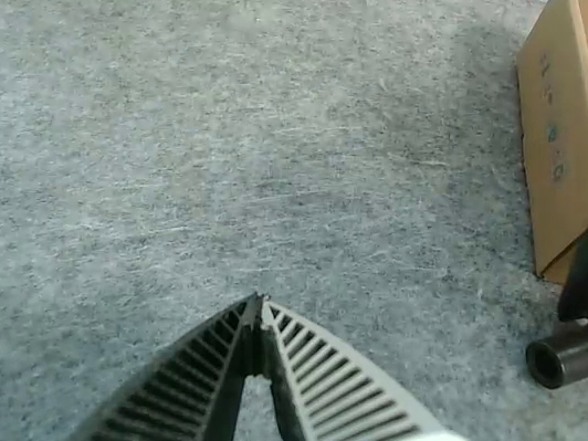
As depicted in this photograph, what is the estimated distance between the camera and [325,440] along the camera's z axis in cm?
8.3

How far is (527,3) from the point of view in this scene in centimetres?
33.9

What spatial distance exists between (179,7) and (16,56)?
3.80 inches

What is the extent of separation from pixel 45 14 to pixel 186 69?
9.3 cm

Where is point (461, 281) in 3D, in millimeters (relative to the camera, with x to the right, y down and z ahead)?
(71, 26, 212)

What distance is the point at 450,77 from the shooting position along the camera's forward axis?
288mm

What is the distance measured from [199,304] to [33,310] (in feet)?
0.205

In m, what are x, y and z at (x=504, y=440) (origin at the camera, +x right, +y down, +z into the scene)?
(0.075, 0.078, 0.177)

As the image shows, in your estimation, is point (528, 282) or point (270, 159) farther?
point (270, 159)

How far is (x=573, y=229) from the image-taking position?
0.196 metres

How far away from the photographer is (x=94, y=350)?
183 mm

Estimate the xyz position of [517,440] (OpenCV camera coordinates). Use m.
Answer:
(0.080, 0.078, 0.177)

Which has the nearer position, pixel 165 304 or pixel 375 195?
pixel 165 304

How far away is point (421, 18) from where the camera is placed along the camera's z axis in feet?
1.047

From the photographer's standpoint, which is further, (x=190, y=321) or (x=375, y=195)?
(x=375, y=195)

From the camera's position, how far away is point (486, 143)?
261 mm

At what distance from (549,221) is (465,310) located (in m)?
0.054

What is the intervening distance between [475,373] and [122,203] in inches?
6.40

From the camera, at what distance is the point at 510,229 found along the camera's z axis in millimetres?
231

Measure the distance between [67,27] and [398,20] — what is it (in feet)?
0.645

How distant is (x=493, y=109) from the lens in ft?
0.906

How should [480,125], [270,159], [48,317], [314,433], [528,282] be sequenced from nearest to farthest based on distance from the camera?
[314,433] < [48,317] < [528,282] < [270,159] < [480,125]

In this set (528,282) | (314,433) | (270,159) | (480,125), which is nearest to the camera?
(314,433)
